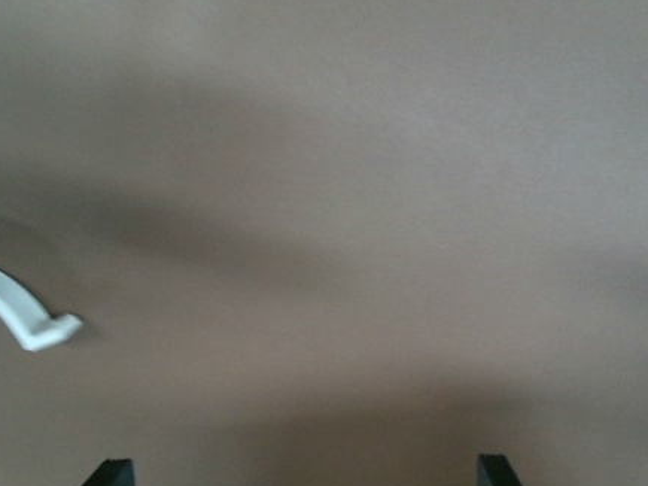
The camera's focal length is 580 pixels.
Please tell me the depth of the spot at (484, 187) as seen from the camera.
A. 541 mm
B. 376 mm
B.
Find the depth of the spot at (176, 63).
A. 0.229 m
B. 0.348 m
B.
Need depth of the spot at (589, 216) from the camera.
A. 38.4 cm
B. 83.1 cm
A.
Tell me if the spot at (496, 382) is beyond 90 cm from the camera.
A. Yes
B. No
B.
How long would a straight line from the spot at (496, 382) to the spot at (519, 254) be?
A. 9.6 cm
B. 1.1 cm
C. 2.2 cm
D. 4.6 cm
A.
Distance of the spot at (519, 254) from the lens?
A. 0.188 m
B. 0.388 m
B.
